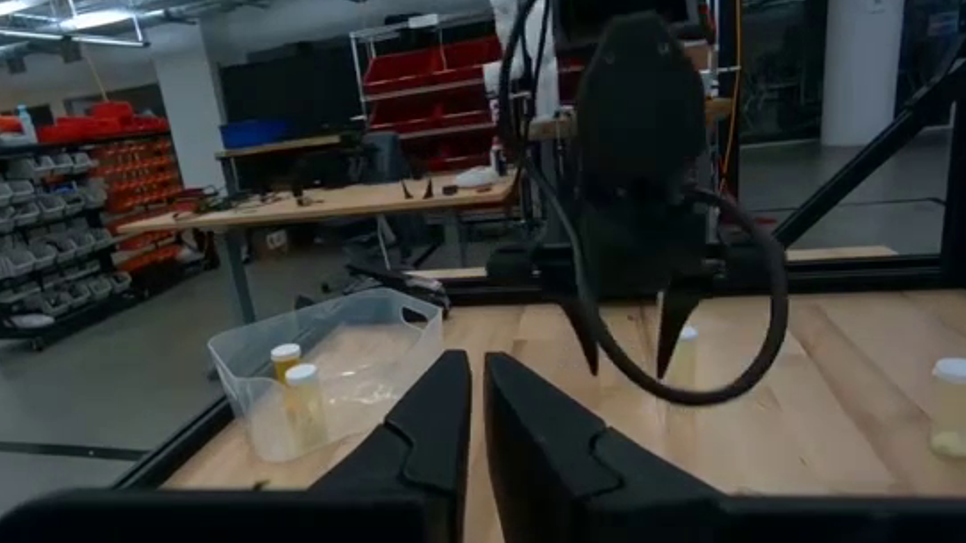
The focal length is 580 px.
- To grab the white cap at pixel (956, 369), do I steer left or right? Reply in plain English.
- To grasp the white cap at pixel (956, 369), the jaws have to slide right.
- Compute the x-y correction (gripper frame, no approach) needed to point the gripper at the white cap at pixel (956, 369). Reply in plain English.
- The sideways and vertical offset from the gripper's axis to the white cap at pixel (956, 369) is 32.5 centimetres right and 12.2 centimetres down.
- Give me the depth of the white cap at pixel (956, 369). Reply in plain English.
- The white cap at pixel (956, 369) appears at a camera distance of 36.6 centimetres.
